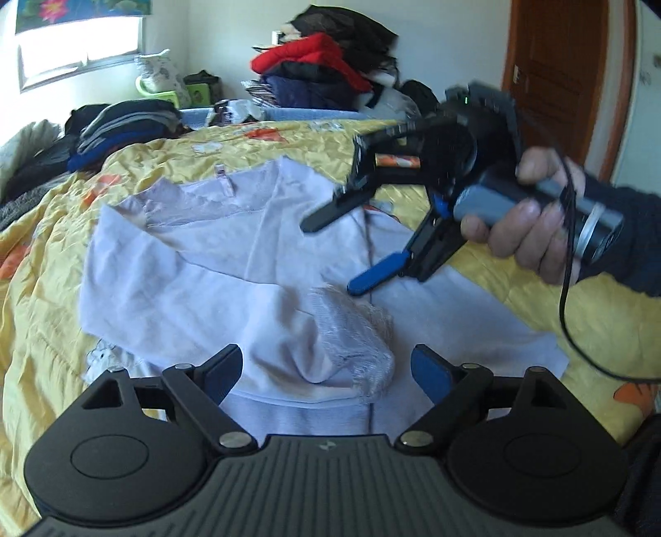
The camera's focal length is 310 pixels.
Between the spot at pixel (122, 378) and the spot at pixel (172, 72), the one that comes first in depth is the spot at pixel (122, 378).
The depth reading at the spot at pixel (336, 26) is 138 cm.
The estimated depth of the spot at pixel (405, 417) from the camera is 18 cm.
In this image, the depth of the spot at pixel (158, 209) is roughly 36 cm.
